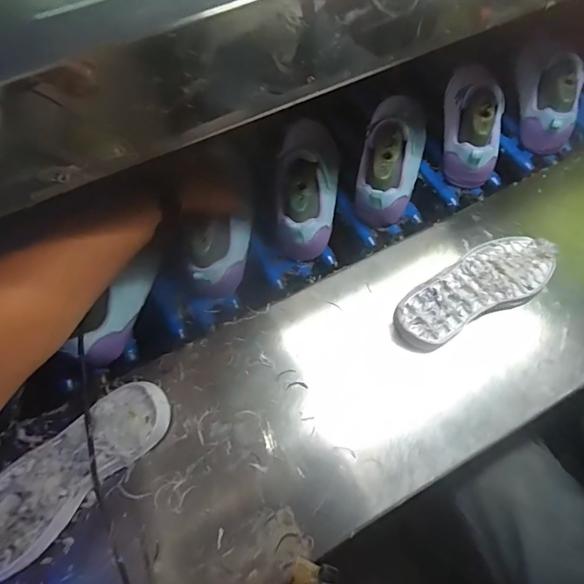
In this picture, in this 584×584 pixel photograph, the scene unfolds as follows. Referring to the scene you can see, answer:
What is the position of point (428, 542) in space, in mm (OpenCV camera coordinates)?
(276, 501, 922)

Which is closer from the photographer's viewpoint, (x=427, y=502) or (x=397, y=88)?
(x=397, y=88)

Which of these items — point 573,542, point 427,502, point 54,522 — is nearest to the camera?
point 54,522

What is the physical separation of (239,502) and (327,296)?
239 mm

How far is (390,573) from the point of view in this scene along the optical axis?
0.941m

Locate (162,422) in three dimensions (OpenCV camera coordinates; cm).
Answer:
(-13.0, 12.9, 44.6)

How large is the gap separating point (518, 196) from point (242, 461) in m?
0.484

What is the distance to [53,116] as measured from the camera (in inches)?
24.79

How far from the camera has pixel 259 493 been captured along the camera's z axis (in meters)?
0.432

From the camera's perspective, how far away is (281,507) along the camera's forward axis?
0.428 metres

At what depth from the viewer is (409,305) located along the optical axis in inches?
19.62

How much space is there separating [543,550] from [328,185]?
18.89 inches

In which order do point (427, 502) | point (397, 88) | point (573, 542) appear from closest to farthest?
point (573, 542) < point (397, 88) < point (427, 502)

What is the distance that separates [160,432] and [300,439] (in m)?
0.142

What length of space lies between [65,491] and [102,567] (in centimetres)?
7.6

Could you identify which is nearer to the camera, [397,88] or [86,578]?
[86,578]

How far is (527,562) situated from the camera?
50.3 centimetres

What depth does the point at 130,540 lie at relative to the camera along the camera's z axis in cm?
41.7

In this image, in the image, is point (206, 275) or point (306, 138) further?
point (306, 138)

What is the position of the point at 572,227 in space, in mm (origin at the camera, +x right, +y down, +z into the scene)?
(625, -146, 958)

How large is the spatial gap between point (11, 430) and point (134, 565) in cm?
18.9

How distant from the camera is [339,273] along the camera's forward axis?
1.714 feet

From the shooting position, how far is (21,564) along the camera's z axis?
0.397m
